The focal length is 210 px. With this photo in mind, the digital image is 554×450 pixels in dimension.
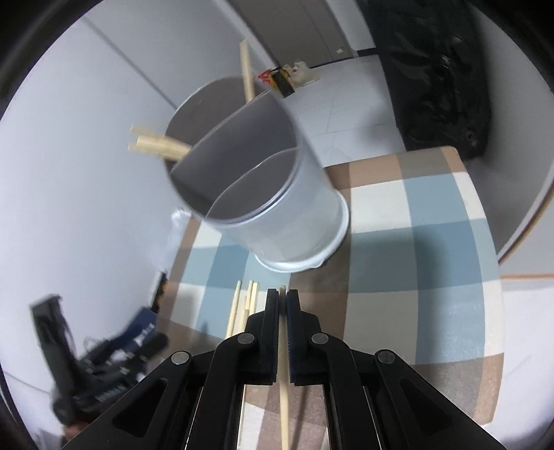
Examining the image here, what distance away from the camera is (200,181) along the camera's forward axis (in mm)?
171

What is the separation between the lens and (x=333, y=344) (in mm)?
73

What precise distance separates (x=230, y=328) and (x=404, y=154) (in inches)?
11.57

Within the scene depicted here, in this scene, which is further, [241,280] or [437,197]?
[241,280]

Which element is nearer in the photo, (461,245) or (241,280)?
(461,245)

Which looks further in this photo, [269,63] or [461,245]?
[269,63]

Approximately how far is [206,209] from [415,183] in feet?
0.691

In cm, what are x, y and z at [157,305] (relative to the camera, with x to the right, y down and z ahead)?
(-64.1, 33.1, 92.6)

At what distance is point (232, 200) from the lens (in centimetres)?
15.1

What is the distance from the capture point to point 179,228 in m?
0.928

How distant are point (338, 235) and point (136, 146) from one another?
0.676ft

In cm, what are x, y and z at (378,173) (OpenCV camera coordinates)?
(11.4, -7.9, 22.5)

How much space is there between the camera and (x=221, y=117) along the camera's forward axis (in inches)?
6.47

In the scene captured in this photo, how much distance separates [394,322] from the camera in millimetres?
148

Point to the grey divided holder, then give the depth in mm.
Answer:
[277, 208], 138 mm

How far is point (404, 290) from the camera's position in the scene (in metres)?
0.156

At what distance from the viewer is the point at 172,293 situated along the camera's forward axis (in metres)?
0.304

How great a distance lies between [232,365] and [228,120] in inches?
6.38
